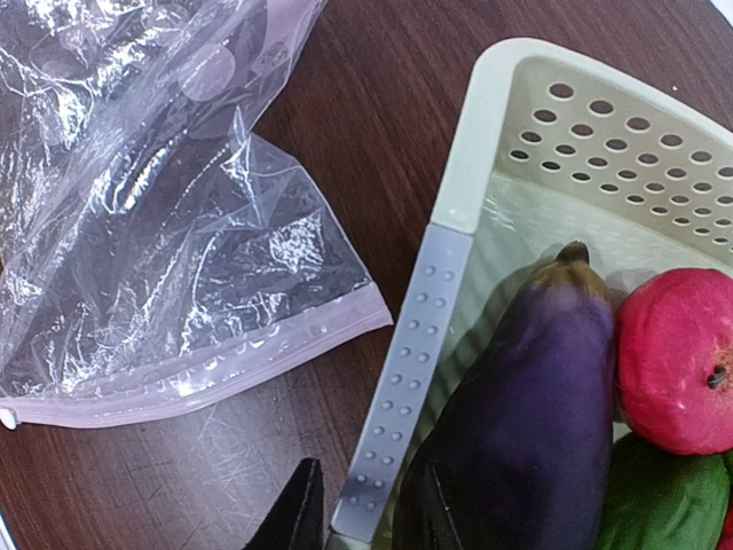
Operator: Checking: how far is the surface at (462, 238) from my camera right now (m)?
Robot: 0.087 metres
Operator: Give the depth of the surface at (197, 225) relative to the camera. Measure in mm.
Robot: 172 millimetres
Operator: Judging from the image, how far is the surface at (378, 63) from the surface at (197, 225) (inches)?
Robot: 4.9 inches
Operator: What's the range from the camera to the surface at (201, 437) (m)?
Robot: 0.165 metres
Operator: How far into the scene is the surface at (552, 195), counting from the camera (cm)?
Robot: 16.8 centimetres
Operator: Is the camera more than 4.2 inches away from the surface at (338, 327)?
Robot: Yes
